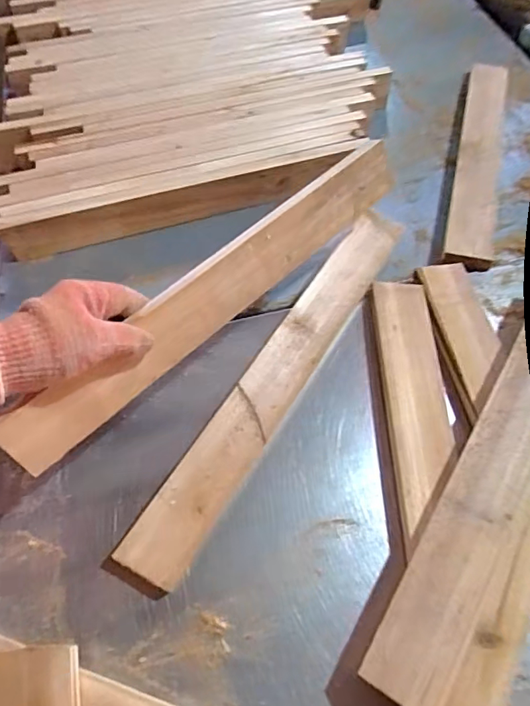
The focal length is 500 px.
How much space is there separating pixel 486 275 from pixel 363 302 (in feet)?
0.573

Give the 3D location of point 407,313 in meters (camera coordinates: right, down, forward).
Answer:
(0.161, -0.044, 0.561)

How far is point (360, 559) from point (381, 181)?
1.311 feet

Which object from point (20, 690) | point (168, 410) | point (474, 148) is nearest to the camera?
point (20, 690)

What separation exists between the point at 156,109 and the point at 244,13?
322mm

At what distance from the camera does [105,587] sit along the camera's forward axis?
438 millimetres

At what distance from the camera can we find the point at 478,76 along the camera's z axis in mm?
874

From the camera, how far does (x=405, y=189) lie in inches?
29.30

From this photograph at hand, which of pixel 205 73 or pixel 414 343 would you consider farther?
pixel 205 73

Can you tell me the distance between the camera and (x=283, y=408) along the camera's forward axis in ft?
1.655

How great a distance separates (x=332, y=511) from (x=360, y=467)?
5.2 centimetres

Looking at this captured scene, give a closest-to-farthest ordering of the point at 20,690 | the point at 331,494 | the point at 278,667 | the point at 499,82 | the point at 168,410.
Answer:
the point at 20,690 → the point at 278,667 → the point at 331,494 → the point at 168,410 → the point at 499,82

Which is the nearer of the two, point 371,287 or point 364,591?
point 364,591

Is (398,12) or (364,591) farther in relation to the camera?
(398,12)

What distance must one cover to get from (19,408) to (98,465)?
0.402 ft

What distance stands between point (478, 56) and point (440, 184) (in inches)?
15.50

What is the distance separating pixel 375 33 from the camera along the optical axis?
0.977 metres

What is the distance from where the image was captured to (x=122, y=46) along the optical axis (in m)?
0.818

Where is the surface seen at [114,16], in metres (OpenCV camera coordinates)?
(-0.262, -0.585, 0.866)

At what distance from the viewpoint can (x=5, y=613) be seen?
0.426 m

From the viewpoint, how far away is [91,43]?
81.6 cm

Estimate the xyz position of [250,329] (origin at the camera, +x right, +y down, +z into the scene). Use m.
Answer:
(-0.016, -0.027, 0.576)

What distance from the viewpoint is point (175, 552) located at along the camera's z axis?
1.437 ft
